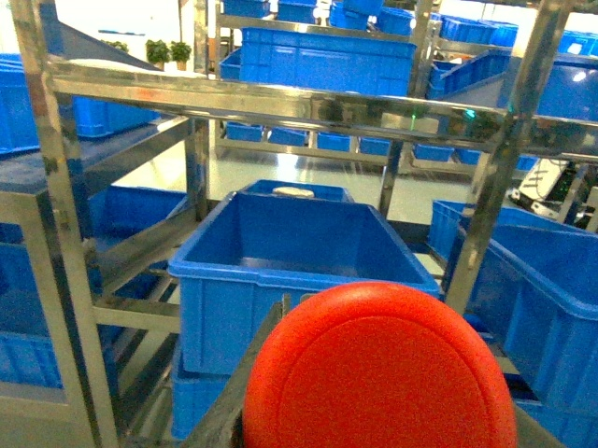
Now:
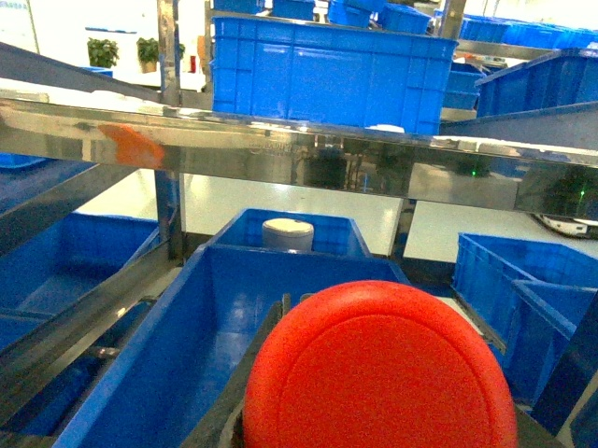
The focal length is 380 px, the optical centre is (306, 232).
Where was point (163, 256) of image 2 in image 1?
[191, 217]
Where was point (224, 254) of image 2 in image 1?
[248, 198]
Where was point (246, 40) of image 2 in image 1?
[265, 44]
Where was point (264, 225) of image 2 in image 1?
[274, 190]
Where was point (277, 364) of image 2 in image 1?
on the gripper
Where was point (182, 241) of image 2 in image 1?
[207, 206]
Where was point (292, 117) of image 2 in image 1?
hidden
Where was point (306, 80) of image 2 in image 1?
[307, 72]
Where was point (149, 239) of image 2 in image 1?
[179, 205]
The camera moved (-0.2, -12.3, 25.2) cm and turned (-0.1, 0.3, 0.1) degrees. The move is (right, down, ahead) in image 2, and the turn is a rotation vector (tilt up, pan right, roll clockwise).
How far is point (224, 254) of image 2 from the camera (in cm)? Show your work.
In image 1: (248, 198)
Lens distortion: small
Corrected for the turn = (248, 198) rotated by (0.1, -0.3, -0.1) degrees = (246, 197)
Shift in y = 197 - 254 = -57 px
Pixels from centre = 197 - 232 = -35 px
Depth = (focal length * move down - pixels from centre * move ahead) / shift = (380 * (-12.3) - (-35) * 25.2) / (-57) = (-4674 - (-882)) / (-57) = -3792 / (-57) = 66.5 cm
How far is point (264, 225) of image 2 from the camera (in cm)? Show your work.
In image 1: (274, 190)
Lens distortion: small
Corrected for the turn = (274, 190) rotated by (0.1, -0.3, -0.1) degrees = (272, 189)
Shift in y = 189 - 225 = -36 px
Pixels from centre = 189 - 232 = -43 px
Depth = (focal length * move down - pixels from centre * move ahead) / shift = (380 * (-12.3) - (-43) * 25.2) / (-36) = (-4674 - (-1083.6)) / (-36) = -3590.4 / (-36) = 99.7 cm
